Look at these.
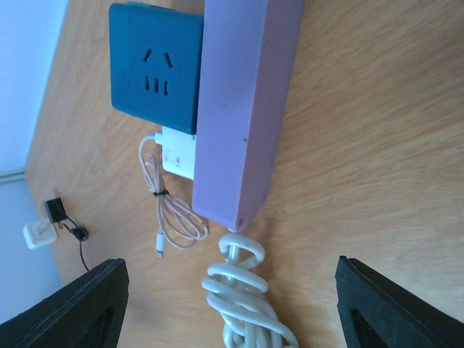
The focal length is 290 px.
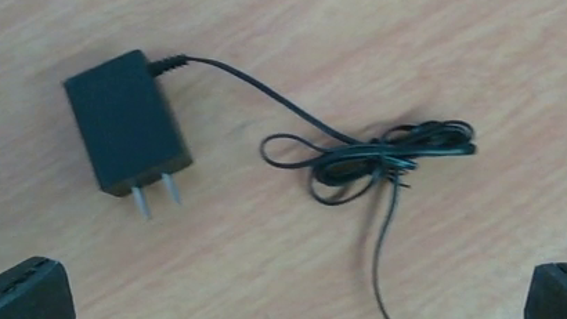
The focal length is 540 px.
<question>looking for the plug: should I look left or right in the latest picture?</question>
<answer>Left.</answer>
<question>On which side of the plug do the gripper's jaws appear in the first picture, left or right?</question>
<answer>Right.</answer>
